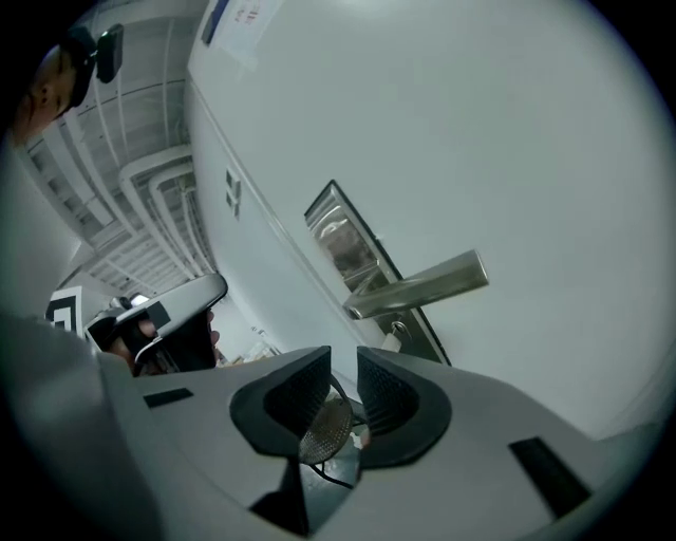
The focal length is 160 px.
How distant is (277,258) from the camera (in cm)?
51.7

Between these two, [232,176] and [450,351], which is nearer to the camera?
[450,351]

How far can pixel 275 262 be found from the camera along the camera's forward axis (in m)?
0.551

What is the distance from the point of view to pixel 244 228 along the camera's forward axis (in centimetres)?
60.0

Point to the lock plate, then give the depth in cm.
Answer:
(338, 239), 19.3 cm

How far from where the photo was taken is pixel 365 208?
162 mm

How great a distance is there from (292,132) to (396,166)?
141 mm

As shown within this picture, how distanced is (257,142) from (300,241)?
181 mm

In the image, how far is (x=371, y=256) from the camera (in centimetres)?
17.6

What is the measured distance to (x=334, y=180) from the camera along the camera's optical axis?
0.165 meters

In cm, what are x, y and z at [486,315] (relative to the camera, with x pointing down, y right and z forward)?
(4.8, 15.7, 13.4)

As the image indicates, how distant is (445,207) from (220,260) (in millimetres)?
2247

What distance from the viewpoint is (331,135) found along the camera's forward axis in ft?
0.455

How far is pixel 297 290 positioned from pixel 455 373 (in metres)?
0.521

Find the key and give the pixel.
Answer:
[392, 341]

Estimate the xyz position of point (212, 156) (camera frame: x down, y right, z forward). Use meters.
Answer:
(-0.466, -0.524, 0.467)

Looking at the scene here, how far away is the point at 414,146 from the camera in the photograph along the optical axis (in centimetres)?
10.6

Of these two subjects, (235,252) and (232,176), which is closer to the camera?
(232,176)

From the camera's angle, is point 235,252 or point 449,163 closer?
point 449,163
